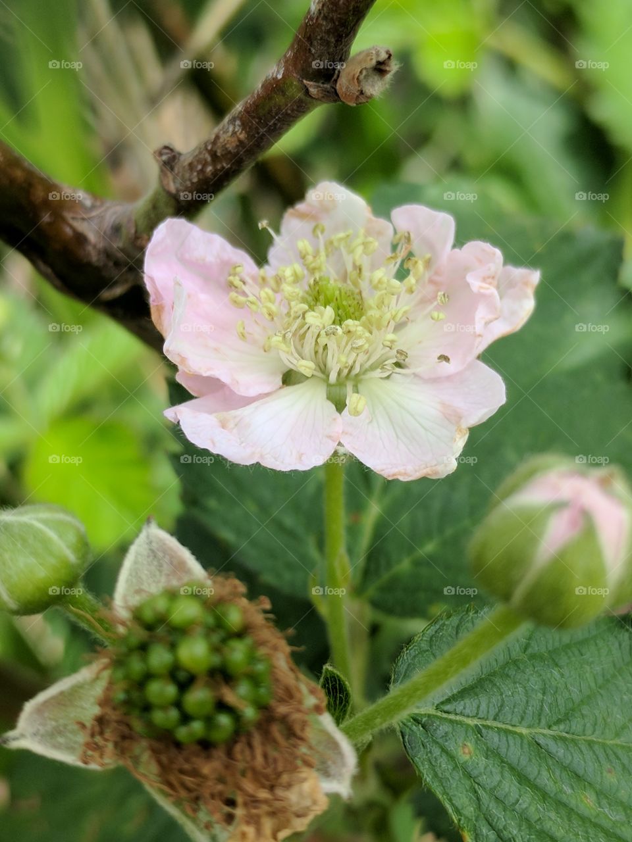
**Question:** Please verify whether the lens is less than 0.2 m from the pale pink flower. (Y/N)
**Answer:** Y

**Question:** depth from camera for the green flower stem at pixel (336, 566)
**Answer:** Approx. 0.095 m

**Question:** Work out how far the pink-edged petal at pixel (265, 427) is from the camera's viewpoint.
**Answer:** Approx. 0.091 m

**Question:** How much distance separates the camera from the point at (95, 682)?
**Answer:** Approx. 0.086 m

**Question:** Please tell me the depth of the point at (539, 364) as seen from the camera.
**Answer:** Approx. 0.116 m

